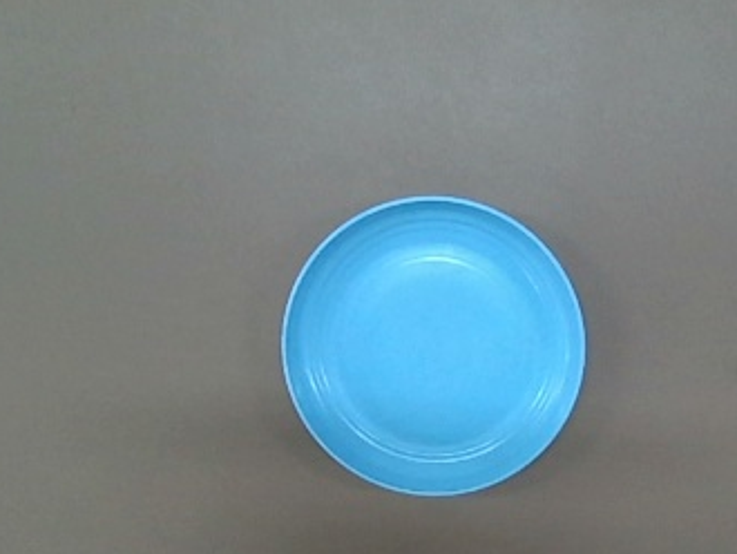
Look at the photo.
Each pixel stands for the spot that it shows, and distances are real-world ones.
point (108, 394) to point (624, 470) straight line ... 36.1 cm
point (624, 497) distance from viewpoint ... 57.8 cm
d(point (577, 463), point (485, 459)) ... 6.7 cm
